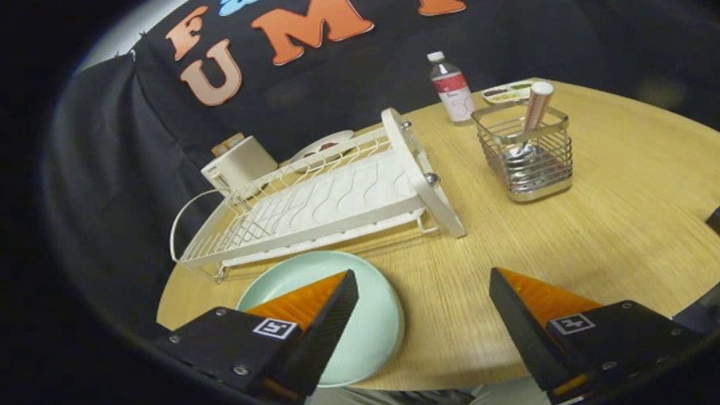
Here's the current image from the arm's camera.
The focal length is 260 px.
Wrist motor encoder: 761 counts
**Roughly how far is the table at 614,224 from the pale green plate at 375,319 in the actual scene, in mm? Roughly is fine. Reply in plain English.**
Just about 229 mm.

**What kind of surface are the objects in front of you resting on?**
A light wooden table

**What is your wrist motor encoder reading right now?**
761 counts

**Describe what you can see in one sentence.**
My two gripper fingers reach over a table holding a white dish rack, a pale green plate, a bottle and a metal basket, with a dark curtain and colourful letters behind.

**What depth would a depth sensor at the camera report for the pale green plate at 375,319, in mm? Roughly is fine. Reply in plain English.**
It's about 201 mm away.

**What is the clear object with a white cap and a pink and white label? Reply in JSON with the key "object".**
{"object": "bottle"}

